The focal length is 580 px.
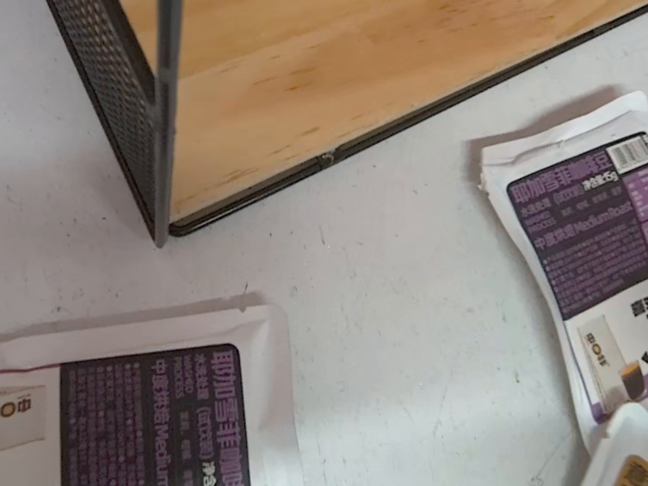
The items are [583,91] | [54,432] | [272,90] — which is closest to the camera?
[54,432]

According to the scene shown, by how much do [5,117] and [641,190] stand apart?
0.830 feet

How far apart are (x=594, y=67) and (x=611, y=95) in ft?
0.048

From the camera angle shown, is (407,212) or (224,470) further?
(407,212)

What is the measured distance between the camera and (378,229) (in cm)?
22.7

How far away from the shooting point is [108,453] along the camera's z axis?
176mm

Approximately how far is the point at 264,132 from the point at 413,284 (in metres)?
0.079

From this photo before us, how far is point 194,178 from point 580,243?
157mm

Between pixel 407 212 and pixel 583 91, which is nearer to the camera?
pixel 407 212

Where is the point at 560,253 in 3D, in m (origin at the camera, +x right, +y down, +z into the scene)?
(0.095, 0.003, 0.237)

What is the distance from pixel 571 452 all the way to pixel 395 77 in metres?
0.153

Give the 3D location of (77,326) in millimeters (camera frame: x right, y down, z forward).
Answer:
(-82, 26, 190)

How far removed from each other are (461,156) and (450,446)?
109 millimetres

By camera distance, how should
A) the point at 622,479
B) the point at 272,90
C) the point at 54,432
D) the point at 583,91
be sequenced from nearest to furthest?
the point at 54,432 → the point at 272,90 → the point at 622,479 → the point at 583,91

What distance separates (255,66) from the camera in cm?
20.9

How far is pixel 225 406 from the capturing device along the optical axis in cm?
18.9

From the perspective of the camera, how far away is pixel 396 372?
21.7 cm

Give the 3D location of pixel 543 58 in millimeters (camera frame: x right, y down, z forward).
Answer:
(99, -79, 262)

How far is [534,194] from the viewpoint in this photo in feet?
0.785

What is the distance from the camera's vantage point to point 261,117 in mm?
206

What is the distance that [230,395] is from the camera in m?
0.190

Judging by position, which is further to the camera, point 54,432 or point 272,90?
point 272,90

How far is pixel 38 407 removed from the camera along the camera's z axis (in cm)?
17.4
